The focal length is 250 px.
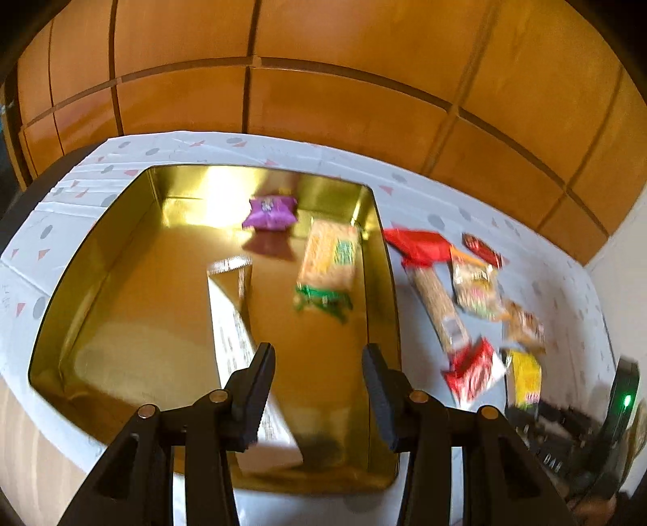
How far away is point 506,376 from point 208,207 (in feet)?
1.314

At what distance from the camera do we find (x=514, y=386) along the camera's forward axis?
0.190 m

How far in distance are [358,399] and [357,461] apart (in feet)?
0.167

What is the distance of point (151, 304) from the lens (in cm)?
18.8

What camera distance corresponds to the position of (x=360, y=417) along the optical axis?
0.168 m

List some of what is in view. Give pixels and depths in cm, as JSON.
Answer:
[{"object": "long white box", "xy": [243, 356], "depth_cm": 16.5}, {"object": "gold tin", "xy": [376, 251], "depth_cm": 21.6}, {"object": "purple pack", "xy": [271, 213], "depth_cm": 23.6}]

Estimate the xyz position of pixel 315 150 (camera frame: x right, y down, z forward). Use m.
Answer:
(-0.005, -0.233, 0.399)

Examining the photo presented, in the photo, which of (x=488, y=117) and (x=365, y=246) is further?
(x=488, y=117)

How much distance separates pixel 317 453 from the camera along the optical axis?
0.482 ft

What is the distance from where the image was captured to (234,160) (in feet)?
1.121

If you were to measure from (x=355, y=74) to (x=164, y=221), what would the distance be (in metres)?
0.386

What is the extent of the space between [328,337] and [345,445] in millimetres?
90

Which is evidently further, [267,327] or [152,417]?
[267,327]

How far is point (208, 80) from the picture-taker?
1.102 ft

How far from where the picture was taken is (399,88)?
0.324 m

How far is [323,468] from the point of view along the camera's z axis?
14.0 centimetres

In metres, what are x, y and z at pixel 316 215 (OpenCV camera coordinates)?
(-0.002, -0.077, 0.285)

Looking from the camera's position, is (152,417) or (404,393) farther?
(404,393)
